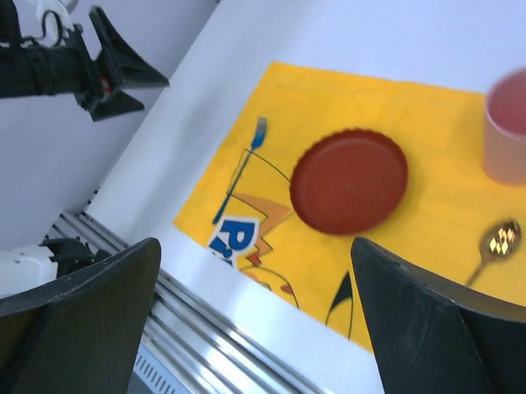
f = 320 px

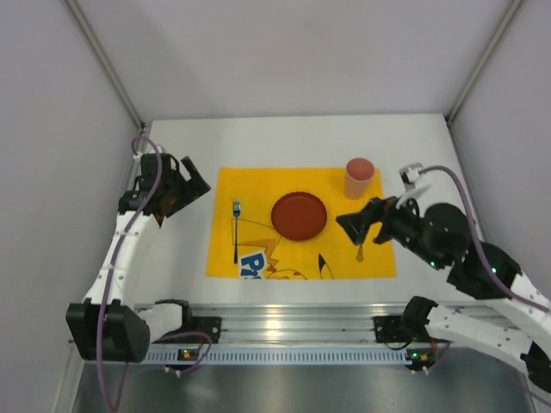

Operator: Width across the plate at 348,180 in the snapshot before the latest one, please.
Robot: 6.7 in
